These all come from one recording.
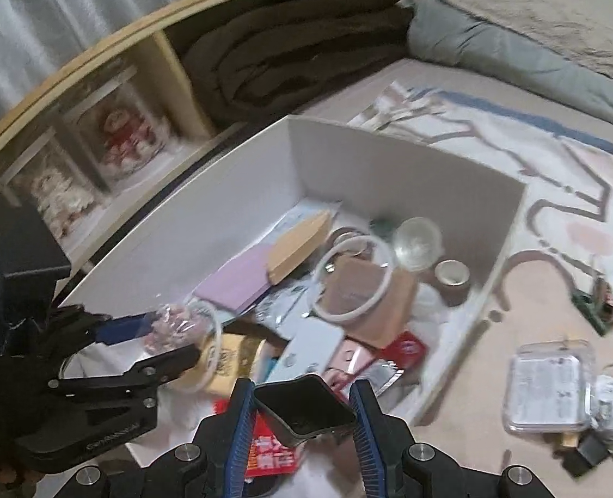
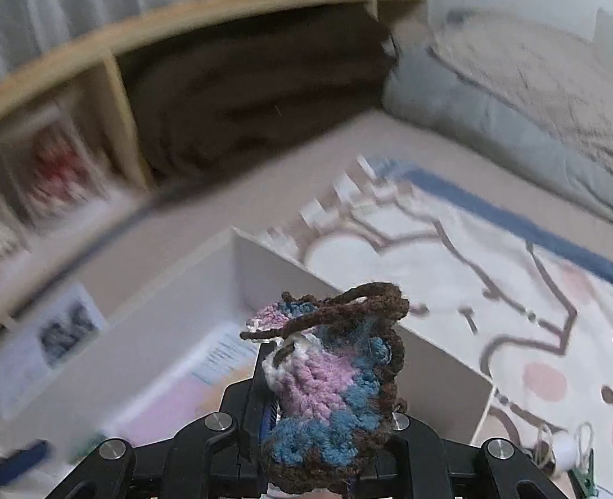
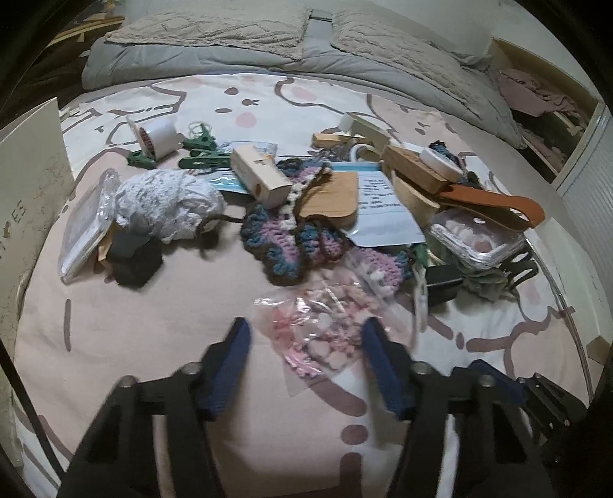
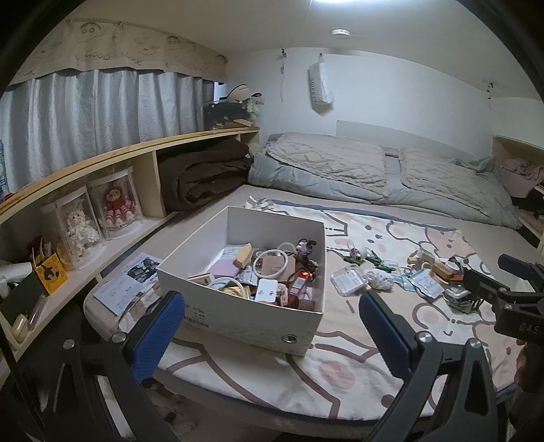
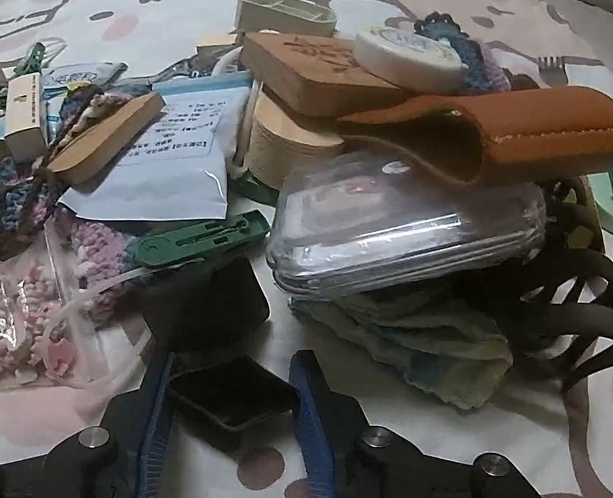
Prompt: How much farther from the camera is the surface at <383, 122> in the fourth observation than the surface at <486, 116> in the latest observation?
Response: 1.061 m.

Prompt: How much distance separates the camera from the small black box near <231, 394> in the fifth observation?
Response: 0.100 m.

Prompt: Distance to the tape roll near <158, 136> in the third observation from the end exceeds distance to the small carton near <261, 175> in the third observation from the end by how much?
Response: 0.023 m.

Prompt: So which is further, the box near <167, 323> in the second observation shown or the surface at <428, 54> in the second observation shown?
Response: The surface at <428, 54> in the second observation shown.

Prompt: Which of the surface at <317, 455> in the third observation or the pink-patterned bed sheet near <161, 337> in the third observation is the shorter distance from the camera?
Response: The surface at <317, 455> in the third observation.

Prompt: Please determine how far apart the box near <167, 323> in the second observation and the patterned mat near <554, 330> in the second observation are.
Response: 0.437 m.

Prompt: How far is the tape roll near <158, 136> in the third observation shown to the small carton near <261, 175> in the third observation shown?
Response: 0.129 m.

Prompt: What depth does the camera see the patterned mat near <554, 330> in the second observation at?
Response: 0.341 m.

